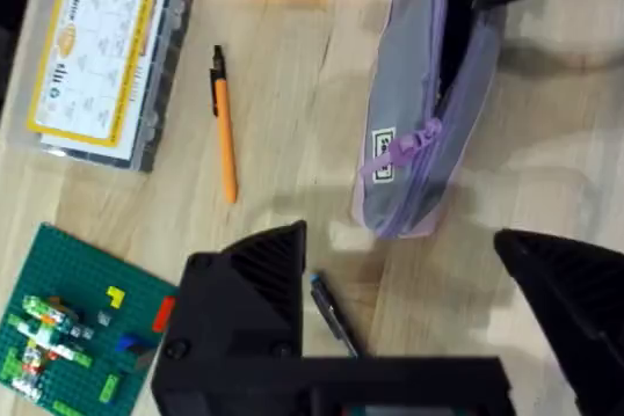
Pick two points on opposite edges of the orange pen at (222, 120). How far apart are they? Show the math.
Real span ~ 14.4 cm
Edges: (215, 47), (230, 202)
Span in the image = sqrt((230 - 215)**2 + (202 - 47)**2) = 156 px
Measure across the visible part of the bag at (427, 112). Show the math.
Real span ~ 8.0 cm
Edges: (369, 99), (474, 124)
Span in the image = sqrt((474 - 369)**2 + (124 - 99)**2) = 108 px
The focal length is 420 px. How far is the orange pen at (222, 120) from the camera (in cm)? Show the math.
Depth = focal length * real span / span in the image = 420 * 14.4 / 156 = 38.8 cm
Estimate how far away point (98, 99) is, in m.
0.373
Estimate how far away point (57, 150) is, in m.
0.380
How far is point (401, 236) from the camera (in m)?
0.351
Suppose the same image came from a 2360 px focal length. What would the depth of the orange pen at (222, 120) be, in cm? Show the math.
Depth = focal length * real span / span in the image = 2360 * 14.4 / 156 = 217.8 cm
